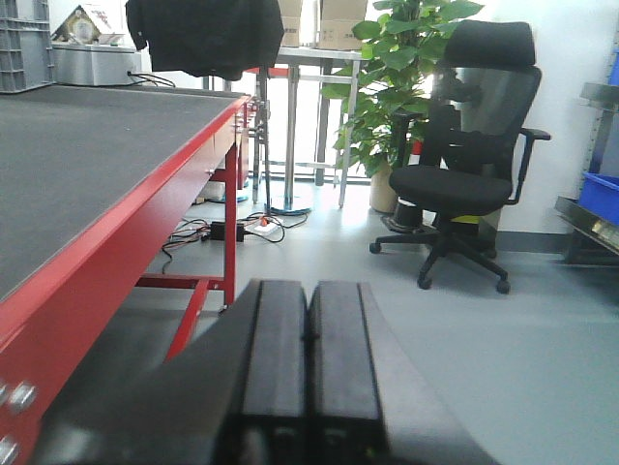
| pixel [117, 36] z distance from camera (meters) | 2.6 |
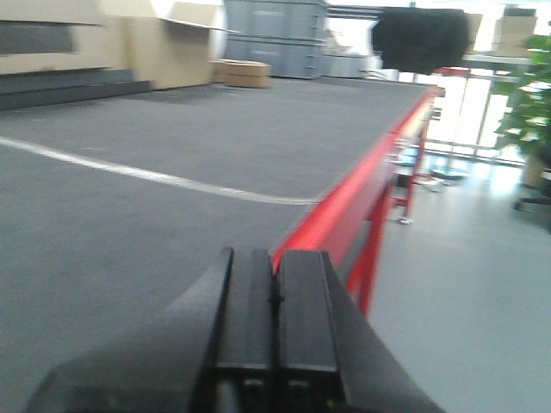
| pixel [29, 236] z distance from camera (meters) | 0.4 |
